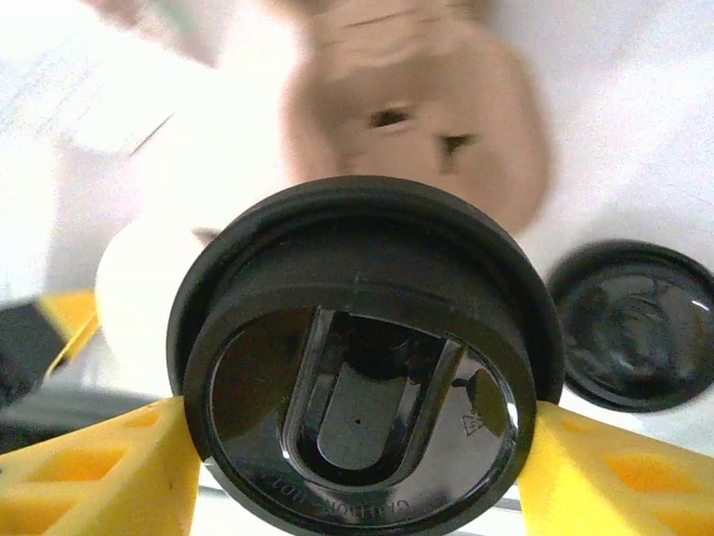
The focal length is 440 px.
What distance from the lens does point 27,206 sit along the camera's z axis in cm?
44.0

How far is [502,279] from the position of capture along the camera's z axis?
0.090 m

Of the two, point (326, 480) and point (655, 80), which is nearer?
point (326, 480)

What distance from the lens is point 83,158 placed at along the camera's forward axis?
405mm

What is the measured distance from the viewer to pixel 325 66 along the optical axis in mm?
194

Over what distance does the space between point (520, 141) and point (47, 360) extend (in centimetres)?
32.1

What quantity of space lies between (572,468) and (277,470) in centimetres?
5.8

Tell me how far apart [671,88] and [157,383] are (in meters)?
0.434

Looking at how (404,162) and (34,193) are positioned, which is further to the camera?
(34,193)

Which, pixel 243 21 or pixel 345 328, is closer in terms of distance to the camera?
pixel 345 328

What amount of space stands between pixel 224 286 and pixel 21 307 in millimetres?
280

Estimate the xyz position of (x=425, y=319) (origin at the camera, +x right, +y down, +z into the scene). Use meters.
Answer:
(0.012, 0.009, 0.073)

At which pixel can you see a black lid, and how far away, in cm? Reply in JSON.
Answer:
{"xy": [357, 390], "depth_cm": 8.4}

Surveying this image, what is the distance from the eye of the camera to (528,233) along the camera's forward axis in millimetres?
268

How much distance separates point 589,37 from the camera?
247 millimetres

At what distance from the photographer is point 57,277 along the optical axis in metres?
0.433

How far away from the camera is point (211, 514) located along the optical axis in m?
0.384

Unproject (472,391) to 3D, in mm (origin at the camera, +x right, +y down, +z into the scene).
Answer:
(22, 23, 82)
